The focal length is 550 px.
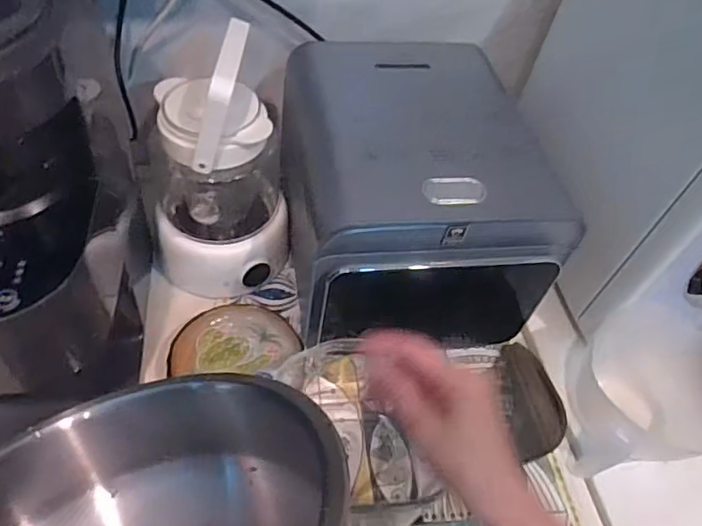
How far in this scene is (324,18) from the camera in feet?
2.334

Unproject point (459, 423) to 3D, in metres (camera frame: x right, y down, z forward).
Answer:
(0.063, 0.093, 0.326)

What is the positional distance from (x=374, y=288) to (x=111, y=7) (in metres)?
0.454

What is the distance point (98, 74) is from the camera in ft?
1.806

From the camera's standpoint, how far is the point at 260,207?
26.55 inches

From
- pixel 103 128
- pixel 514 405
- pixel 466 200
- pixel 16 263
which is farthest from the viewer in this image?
pixel 514 405

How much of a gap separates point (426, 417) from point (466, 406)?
0.024 m

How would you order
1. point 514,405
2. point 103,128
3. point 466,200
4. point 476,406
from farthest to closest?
1. point 514,405
2. point 103,128
3. point 466,200
4. point 476,406

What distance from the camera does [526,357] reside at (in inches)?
26.33

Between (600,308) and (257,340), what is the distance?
390 millimetres

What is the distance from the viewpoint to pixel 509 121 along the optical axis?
61.6 centimetres

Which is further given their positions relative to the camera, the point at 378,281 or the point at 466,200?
the point at 378,281

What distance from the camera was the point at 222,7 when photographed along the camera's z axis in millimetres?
671

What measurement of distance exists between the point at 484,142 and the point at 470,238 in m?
0.127

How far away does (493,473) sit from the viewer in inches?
12.88

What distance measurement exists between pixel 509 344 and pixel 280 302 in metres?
0.285

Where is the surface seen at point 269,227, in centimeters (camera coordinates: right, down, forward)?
(-9.6, -4.2, 64.4)

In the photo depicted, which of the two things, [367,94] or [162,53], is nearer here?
[367,94]

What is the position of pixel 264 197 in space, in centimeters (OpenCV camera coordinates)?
(-11.0, -8.3, 69.1)

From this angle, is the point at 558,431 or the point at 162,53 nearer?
the point at 558,431

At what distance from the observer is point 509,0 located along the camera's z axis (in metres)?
0.739

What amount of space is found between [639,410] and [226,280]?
1.592 ft

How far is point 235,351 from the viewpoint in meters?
0.609
